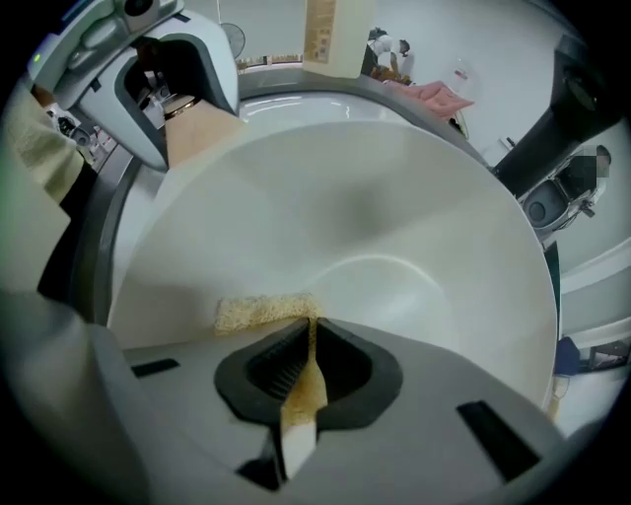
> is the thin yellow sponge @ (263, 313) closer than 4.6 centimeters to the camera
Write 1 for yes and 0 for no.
0
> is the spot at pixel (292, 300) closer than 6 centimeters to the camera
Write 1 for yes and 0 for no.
0
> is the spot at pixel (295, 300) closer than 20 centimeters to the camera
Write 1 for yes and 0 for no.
1
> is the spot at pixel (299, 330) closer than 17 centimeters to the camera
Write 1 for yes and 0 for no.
1
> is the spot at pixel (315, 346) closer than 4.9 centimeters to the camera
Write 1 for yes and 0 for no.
0
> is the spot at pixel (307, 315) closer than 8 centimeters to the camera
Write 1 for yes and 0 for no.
0
